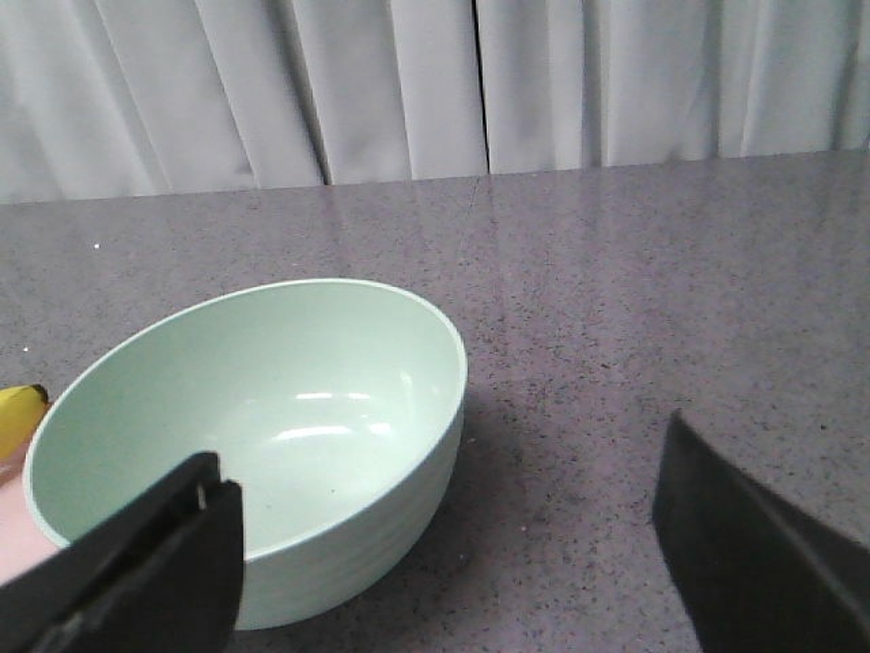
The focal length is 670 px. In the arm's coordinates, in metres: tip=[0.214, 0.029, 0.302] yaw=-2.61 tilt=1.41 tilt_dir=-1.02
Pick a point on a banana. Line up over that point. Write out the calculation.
Banana: pixel (22, 402)
Where the gripper would land: below the picture
Offset right in the picture ~ -0.286 m
Offset up in the picture ~ 0.257 m
Picture right, in the arm's axes = (cos(yaw), sin(yaw)) = (cos(-2.61), sin(-2.61)) = (-0.862, -0.507)
Picture up, in the arm's axes = (-sin(yaw), cos(yaw)) = (0.507, -0.862)
Move = offset right * picture right + offset up * picture up = -0.286 * (-0.862, -0.507) + 0.257 * (0.507, -0.862) = (0.377, -0.077) m
New position = tip + move = (0.214, 0.029) + (0.377, -0.077) = (0.591, -0.048) m
Length of the move = sqrt(0.377**2 + (-0.077)**2) = 0.385 m
Already lined up (within 0.02 m)? 0.385 >= 0.02, so no
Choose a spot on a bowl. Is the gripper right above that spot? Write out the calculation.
Bowl: pixel (321, 387)
Where the gripper would land: below the picture
Offset right in the picture ~ -0.096 m
Offset up in the picture ~ 0.248 m
Picture right, in the arm's axes = (cos(yaw), sin(yaw)) = (cos(-2.61), sin(-2.61)) = (-0.862, -0.507)
Picture up, in the arm's axes = (-sin(yaw), cos(yaw)) = (0.507, -0.862)
Move = offset right * picture right + offset up * picture up = -0.096 * (-0.862, -0.507) + 0.248 * (0.507, -0.862) = (0.208, -0.165) m
New position = tip + move = (0.214, 0.029) + (0.208, -0.165) = (0.422, -0.136) m
Length of the move = sqrt(0.208**2 + (-0.165)**2) = 0.265 m
Lined up (within 0.02 m)? 0.265 >= 0.02, so no
